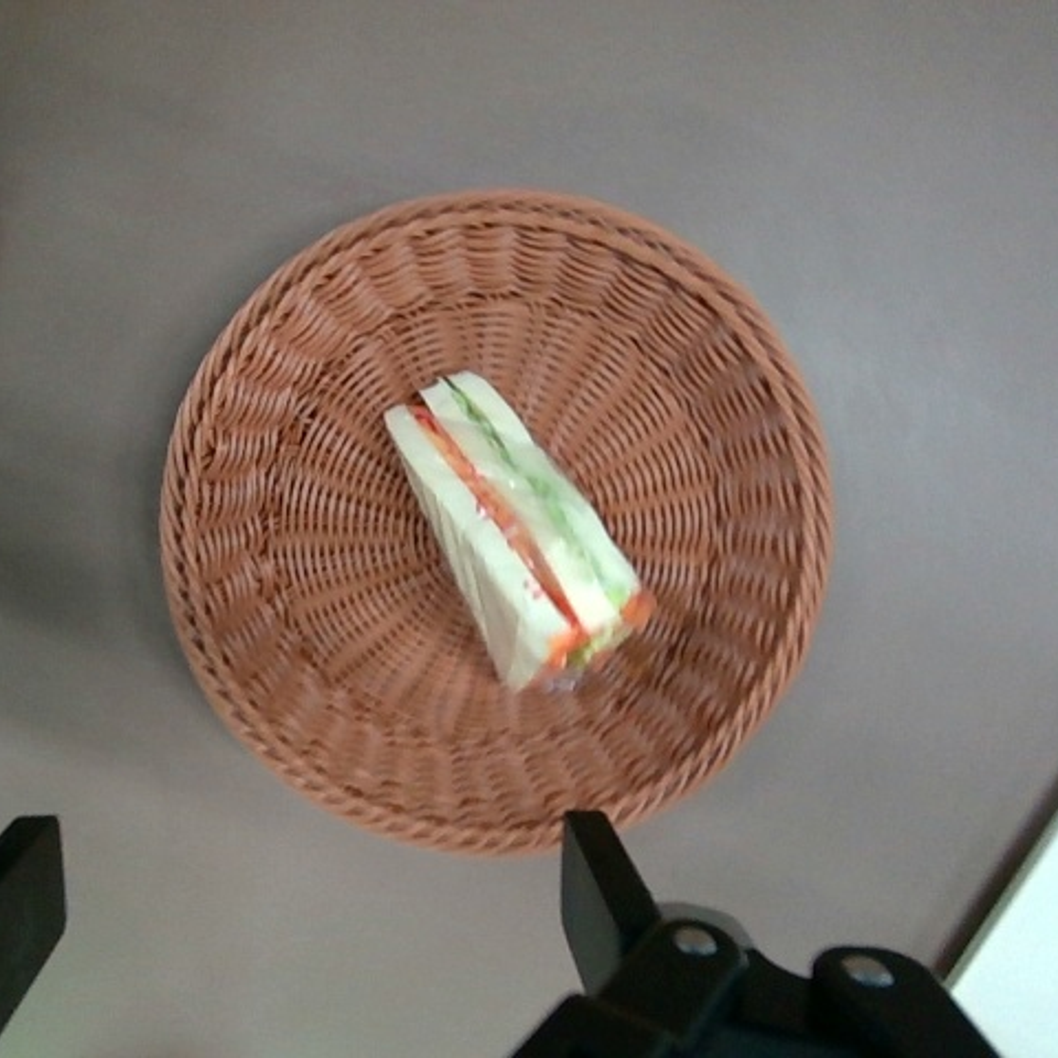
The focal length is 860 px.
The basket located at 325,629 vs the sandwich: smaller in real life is the sandwich.
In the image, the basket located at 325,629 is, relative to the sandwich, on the left.
